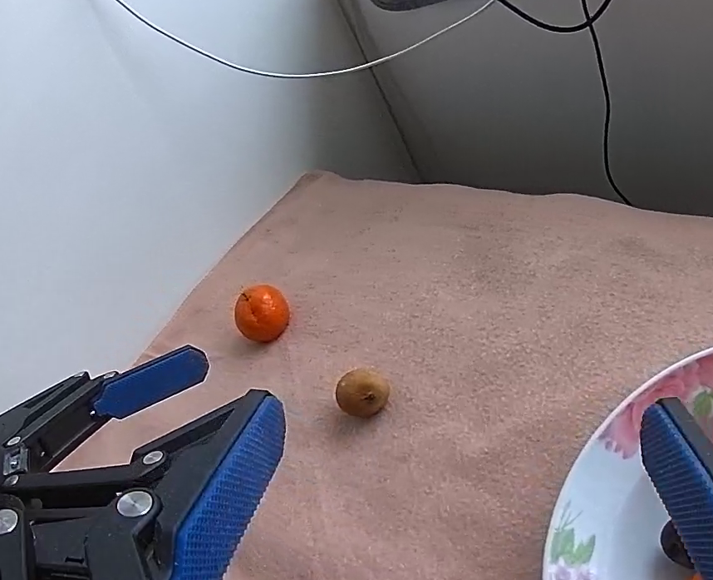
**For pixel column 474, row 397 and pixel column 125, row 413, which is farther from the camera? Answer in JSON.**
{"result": "pixel column 474, row 397"}

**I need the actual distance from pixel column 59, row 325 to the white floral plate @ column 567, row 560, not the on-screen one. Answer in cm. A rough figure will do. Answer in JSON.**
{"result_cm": 38}

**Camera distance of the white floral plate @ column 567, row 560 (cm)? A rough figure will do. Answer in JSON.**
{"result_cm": 16}

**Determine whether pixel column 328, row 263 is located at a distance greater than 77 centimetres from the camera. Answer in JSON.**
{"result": false}

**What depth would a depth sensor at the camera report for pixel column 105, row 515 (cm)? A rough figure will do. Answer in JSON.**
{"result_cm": 7}

